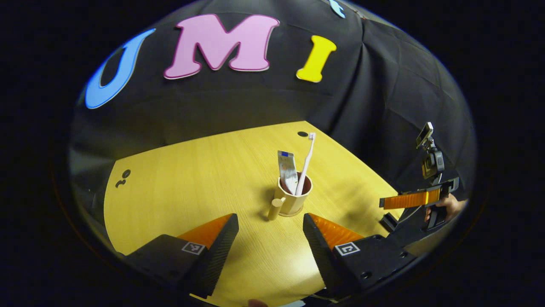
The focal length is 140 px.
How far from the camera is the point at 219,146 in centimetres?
53.8

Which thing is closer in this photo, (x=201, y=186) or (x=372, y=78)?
(x=201, y=186)

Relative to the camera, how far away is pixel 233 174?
43.7 cm

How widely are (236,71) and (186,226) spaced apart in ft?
1.859

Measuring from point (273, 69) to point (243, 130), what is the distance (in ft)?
1.186

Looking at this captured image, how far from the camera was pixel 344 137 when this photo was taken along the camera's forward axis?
0.806 m

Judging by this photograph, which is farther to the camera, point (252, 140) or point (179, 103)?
point (252, 140)

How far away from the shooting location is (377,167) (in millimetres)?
725

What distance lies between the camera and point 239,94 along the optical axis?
1.513ft

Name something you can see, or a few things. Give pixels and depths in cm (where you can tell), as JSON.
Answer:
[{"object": "white toothbrush", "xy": [307, 160]}, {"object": "toothpaste tube", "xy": [288, 170]}, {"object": "yellow wooden desktop", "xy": [191, 179], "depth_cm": 39.2}, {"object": "coaster", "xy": [298, 212], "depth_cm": 35.6}]

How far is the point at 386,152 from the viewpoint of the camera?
653mm

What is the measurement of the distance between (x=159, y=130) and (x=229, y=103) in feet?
1.034

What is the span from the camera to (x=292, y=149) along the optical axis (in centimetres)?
59.2

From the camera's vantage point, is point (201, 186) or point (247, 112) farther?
point (247, 112)

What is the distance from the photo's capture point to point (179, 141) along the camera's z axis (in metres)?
0.495

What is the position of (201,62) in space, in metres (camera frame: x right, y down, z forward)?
(-0.223, -0.343, 0.289)

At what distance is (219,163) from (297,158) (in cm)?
30.5

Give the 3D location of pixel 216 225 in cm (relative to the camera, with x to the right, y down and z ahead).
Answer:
(-5.1, 7.2, 10.4)
